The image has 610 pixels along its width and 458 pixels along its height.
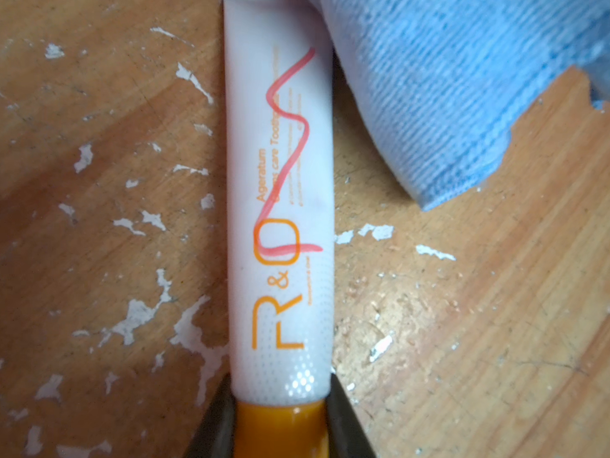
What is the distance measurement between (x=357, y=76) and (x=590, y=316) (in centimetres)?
15.3

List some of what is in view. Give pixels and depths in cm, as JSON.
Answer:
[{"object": "toothpaste tube", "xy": [279, 229], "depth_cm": 8.7}]

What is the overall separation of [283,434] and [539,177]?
0.535ft

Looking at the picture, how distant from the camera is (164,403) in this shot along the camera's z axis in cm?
9.5

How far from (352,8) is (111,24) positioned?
3.94 inches

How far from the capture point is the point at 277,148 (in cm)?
9.4

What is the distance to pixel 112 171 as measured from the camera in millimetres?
102

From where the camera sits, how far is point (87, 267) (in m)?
0.095

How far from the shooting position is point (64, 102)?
10.1 centimetres

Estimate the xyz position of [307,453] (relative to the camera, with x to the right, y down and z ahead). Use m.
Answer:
(0.000, 0.056, 0.074)

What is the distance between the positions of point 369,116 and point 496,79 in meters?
0.036

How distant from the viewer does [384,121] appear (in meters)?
0.100

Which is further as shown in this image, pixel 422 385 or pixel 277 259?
pixel 422 385

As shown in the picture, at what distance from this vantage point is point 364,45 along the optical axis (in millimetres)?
90

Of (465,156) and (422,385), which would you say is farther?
(422,385)

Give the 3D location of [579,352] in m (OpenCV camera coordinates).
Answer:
(0.125, 0.053, 0.142)

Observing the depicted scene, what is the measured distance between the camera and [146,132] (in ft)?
0.353
